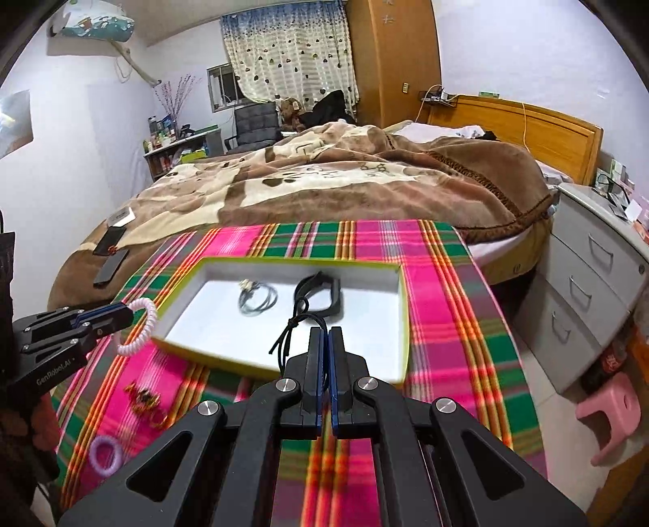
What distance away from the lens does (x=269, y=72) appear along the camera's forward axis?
74.53 inches

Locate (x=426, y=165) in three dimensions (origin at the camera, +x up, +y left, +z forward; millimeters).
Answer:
(418, -407, 857)

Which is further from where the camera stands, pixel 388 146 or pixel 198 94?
pixel 198 94

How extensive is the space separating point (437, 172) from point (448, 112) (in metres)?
1.10

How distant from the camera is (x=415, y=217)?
556 mm

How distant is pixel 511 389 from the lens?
16.7cm

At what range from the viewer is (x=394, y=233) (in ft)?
1.32

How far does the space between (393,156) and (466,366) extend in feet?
3.40

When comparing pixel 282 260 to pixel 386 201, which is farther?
pixel 386 201

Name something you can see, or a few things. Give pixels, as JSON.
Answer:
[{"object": "pink stool", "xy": [613, 414]}, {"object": "purple ring", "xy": [106, 452]}, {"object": "black cord necklace", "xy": [294, 324]}, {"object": "bracelet", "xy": [145, 331]}]

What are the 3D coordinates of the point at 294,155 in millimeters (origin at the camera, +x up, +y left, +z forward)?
(603, 146, 1184)

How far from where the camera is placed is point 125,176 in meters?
1.56

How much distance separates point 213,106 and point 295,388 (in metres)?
2.92

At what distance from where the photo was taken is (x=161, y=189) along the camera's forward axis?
3.156ft

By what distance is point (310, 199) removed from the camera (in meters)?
0.69

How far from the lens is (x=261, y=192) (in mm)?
777

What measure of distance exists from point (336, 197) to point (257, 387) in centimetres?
58.5

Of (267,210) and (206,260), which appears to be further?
(267,210)
